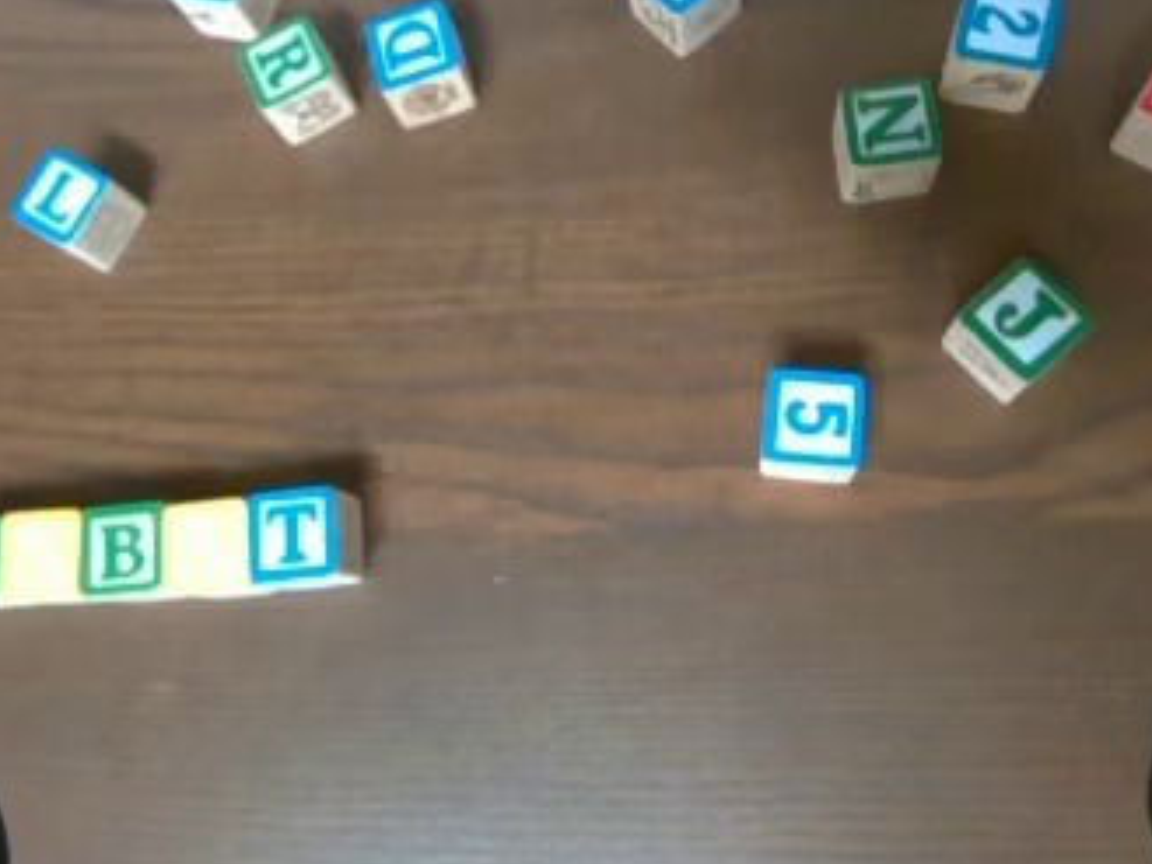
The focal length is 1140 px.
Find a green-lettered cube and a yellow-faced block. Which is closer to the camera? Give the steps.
Green-lettered cube: at (1020, 327), depth ≈ 35.3 cm
Yellow-faced block: at (40, 536), depth ≈ 39.1 cm
Comparison: 35.3 < 39.1
Closer to the camera: green-lettered cube
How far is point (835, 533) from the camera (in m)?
0.377
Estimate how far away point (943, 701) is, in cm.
36.0
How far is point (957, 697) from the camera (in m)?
0.359
